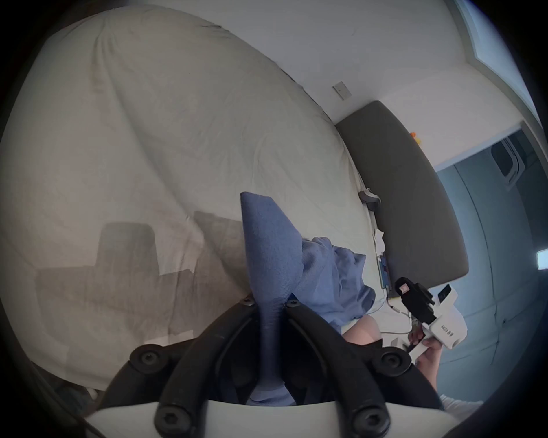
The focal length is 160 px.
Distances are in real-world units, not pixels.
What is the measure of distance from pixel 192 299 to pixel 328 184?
18.69 inches

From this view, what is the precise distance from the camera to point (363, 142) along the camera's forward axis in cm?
105.9

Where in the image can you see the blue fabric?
(268,268)

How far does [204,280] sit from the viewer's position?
0.156 m

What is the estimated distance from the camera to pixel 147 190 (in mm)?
139

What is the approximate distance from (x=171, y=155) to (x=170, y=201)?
6.3 centimetres

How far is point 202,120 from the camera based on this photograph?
0.720ft

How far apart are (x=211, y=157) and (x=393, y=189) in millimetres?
1036

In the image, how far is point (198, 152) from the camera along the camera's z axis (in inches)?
7.84

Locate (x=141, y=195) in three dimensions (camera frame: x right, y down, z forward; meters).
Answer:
(-0.136, -0.024, 0.133)

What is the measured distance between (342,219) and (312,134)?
371mm

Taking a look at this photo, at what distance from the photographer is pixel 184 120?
0.195m

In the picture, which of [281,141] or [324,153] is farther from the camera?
[324,153]

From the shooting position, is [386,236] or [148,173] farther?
[386,236]

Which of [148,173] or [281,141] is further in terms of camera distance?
[281,141]

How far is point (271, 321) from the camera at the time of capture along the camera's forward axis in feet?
0.275

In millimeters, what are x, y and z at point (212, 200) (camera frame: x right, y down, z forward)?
(-76, -23, 194)

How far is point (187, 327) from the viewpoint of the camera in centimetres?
12.4
